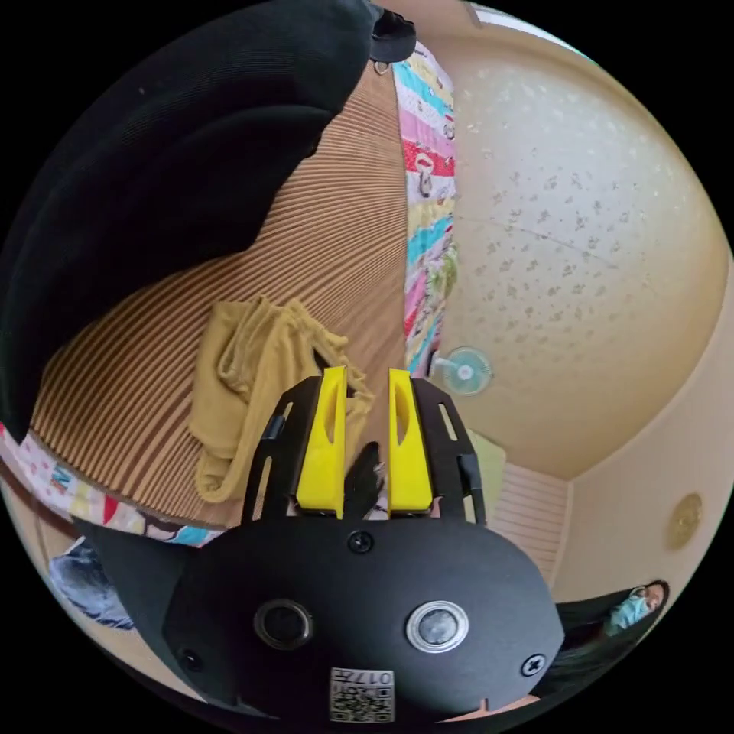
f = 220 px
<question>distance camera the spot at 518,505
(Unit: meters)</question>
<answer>Close to 2.611 m.</answer>
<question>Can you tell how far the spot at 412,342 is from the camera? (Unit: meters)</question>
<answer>About 1.289 m.</answer>
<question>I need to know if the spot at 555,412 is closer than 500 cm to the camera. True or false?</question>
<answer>True.</answer>
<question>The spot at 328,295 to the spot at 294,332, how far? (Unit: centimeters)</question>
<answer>Estimated: 16.1 cm.</answer>
